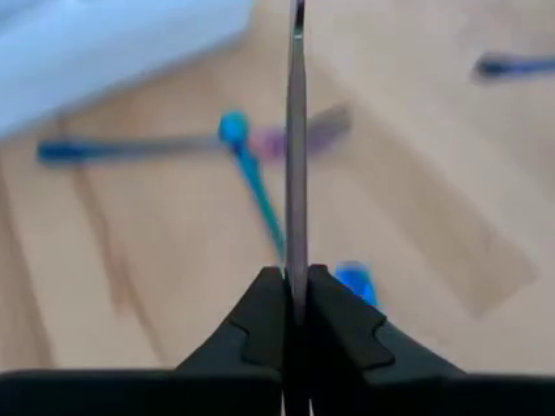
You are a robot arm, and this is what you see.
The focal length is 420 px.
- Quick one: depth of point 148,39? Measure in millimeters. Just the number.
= 284
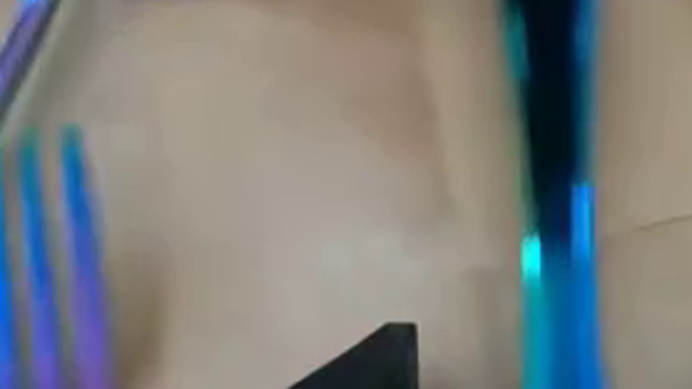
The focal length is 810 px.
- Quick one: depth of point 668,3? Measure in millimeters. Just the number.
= 133
